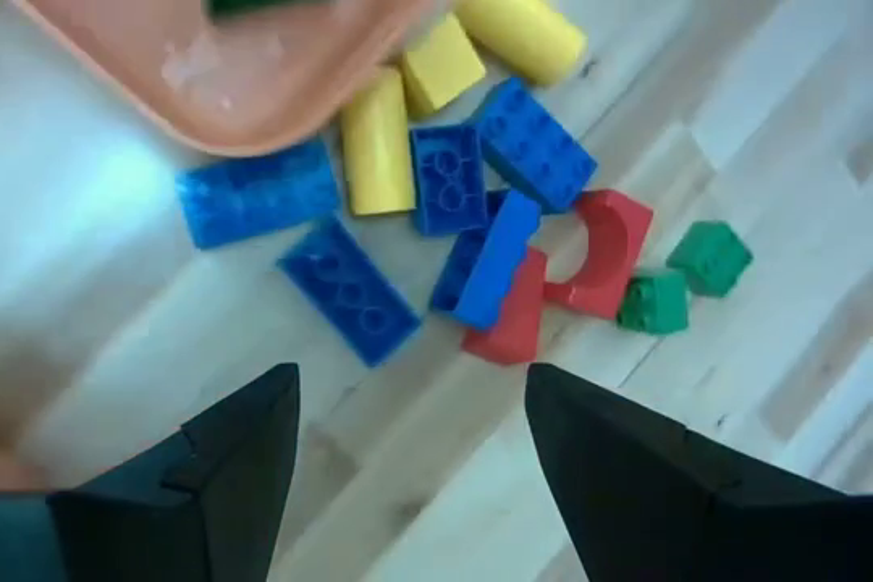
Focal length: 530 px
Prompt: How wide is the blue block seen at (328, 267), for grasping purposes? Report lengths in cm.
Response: 3.0 centimeters.

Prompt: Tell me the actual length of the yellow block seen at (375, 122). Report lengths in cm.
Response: 5.3 centimeters.

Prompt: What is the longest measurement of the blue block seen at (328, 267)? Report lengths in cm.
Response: 6.4 centimeters.

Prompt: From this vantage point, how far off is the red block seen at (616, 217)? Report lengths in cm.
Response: 25.8 centimeters.

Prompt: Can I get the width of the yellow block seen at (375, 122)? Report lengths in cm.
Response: 2.8 centimeters.

